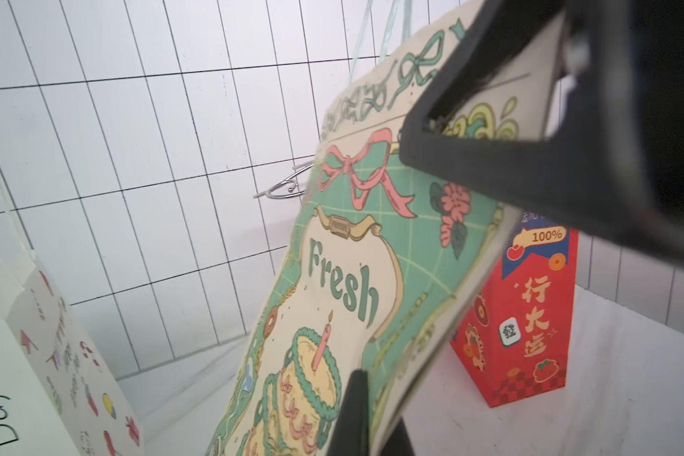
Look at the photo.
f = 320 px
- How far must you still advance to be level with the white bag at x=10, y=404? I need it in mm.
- 73mm.
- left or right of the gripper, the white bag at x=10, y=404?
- Left.
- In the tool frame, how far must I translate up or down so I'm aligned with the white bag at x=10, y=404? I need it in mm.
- Down: 124mm.
